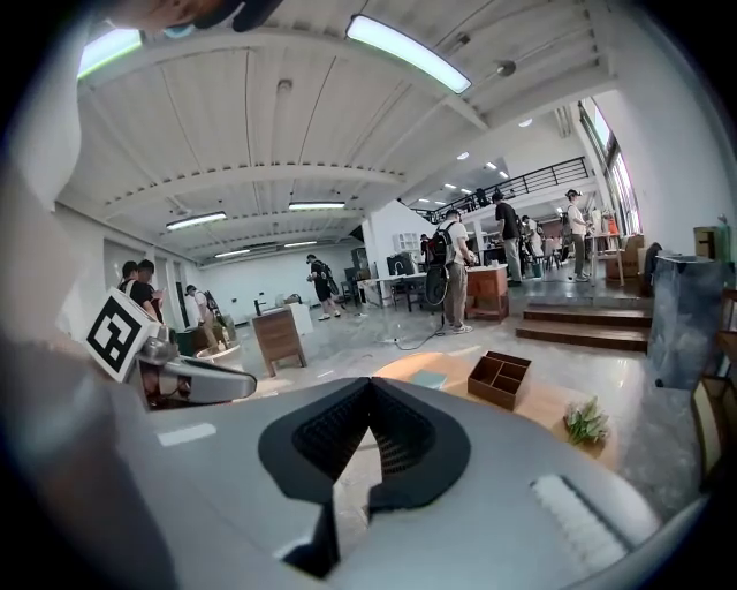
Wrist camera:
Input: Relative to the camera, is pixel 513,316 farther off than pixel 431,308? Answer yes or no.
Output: no
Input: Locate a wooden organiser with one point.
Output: 499,378
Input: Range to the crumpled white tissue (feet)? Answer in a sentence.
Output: I can't find the crumpled white tissue in this picture.
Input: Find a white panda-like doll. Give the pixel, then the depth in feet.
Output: This image doesn't seem to have a white panda-like doll in it.
